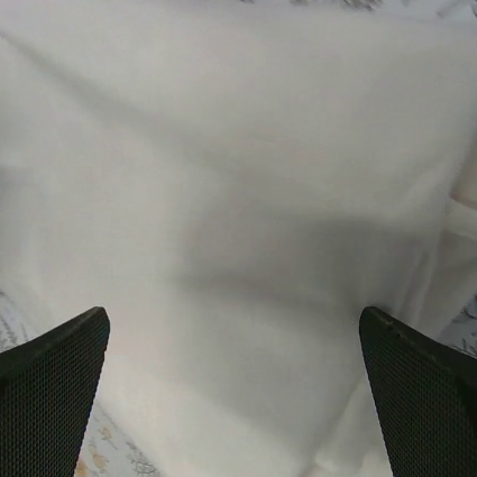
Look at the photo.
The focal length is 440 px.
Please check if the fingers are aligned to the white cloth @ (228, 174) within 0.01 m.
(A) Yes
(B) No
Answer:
(B) No
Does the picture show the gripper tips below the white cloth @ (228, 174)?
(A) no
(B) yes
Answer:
(B) yes
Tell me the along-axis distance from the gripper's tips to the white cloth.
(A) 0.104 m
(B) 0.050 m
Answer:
(B) 0.050 m
